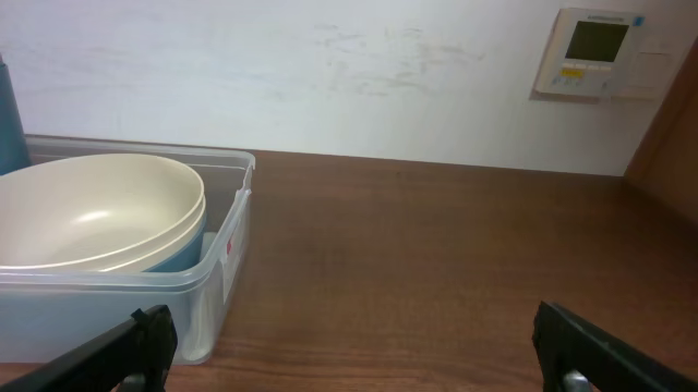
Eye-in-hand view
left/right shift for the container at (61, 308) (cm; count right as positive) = -17.3
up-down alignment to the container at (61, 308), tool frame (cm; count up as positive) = -8.0
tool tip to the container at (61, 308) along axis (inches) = 3.6
